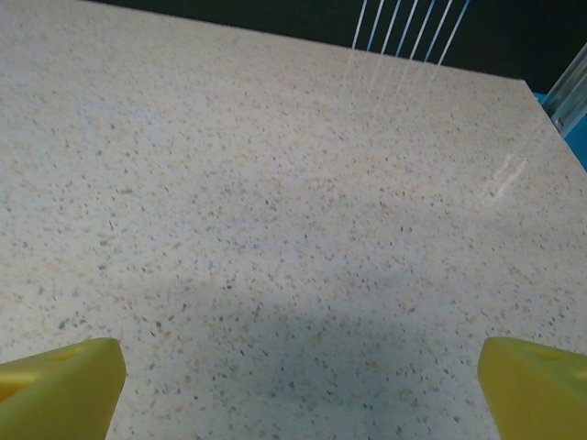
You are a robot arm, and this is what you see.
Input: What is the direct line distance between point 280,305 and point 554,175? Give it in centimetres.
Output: 29.6 centimetres
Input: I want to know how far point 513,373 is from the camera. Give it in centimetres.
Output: 8.0 centimetres
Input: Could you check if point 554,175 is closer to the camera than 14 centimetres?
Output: nope
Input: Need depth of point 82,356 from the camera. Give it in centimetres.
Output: 7.9 centimetres
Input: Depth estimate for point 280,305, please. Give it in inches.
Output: 8.2 inches
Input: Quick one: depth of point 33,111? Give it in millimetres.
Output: 284 millimetres
